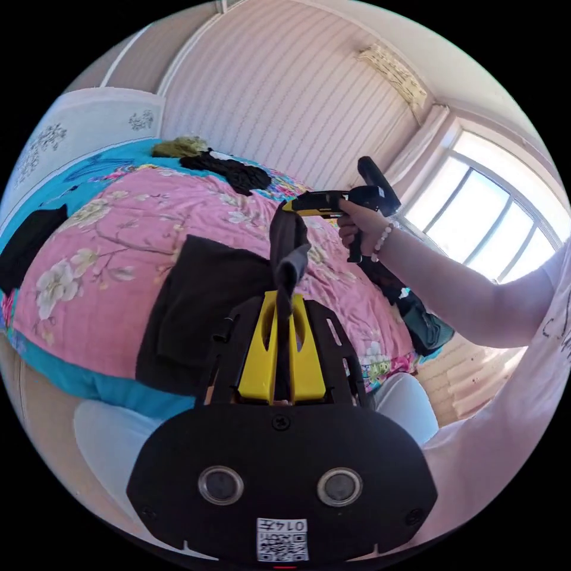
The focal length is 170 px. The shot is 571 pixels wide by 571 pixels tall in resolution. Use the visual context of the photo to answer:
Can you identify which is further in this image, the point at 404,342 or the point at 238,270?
the point at 404,342

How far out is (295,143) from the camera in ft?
4.589

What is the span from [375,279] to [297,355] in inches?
28.07

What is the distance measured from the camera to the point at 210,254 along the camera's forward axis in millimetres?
305

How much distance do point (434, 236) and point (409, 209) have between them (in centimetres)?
49.5

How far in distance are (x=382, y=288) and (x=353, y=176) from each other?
6.226ft

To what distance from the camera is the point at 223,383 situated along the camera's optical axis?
61mm

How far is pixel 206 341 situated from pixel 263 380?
0.637 feet

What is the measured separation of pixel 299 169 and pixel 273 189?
1031mm

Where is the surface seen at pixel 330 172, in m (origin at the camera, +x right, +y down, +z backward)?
(0.521, -1.474, -1.716)

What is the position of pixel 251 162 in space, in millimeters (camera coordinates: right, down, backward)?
(-379, -1327, -1395)

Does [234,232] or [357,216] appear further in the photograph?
[234,232]

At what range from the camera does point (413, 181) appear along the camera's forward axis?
143.6 centimetres

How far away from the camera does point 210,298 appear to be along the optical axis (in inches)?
10.25

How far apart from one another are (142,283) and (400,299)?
0.885 metres

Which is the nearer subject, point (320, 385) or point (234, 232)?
point (320, 385)

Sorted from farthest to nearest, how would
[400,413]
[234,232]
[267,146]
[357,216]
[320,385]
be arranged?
[267,146]
[234,232]
[400,413]
[357,216]
[320,385]

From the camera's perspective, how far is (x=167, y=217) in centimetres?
33.7

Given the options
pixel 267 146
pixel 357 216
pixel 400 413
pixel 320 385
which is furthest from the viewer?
pixel 267 146

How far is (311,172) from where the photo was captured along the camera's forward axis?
5.584 ft

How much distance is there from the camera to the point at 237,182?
738mm

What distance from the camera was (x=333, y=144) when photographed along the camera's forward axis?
1439mm

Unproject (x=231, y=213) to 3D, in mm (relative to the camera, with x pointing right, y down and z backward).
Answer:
(-194, -270, -519)
